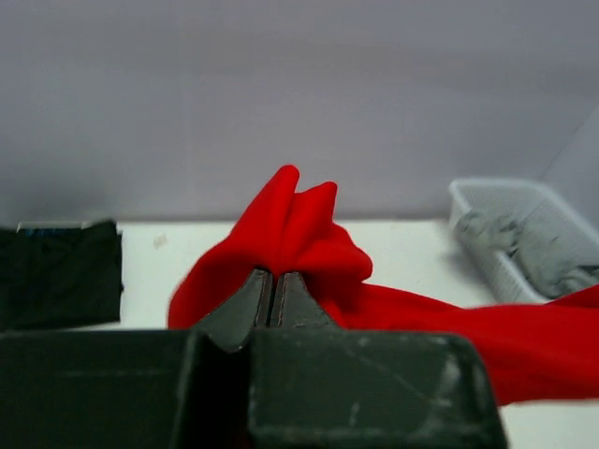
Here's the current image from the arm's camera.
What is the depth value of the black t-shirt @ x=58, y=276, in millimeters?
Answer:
Roughly 596 millimeters from the viewpoint.
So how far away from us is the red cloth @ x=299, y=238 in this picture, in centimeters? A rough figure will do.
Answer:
Estimated at 14 centimeters.
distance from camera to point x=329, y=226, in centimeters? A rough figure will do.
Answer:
Roughly 16 centimeters.
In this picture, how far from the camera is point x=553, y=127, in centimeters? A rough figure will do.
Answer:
The camera is 79 centimeters from point x=553, y=127.
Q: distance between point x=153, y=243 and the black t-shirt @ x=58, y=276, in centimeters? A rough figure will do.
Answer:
approx 17 centimeters
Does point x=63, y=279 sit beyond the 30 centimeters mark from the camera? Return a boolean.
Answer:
True
